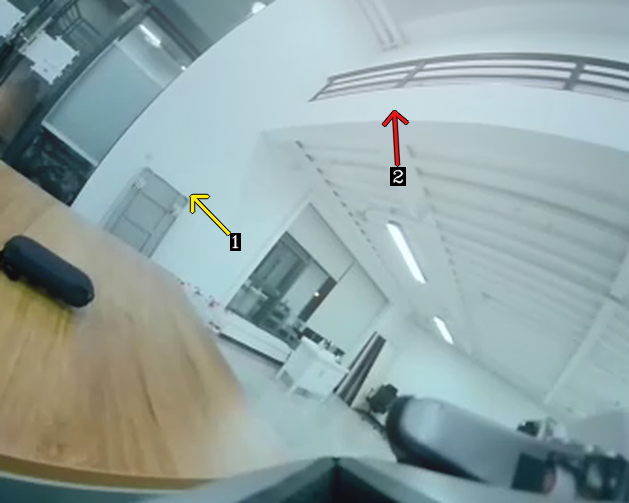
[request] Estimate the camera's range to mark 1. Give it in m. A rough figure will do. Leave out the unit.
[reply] 3.3
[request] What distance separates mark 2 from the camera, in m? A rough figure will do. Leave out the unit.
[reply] 2.0
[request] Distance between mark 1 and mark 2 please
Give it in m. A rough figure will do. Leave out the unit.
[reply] 2.4
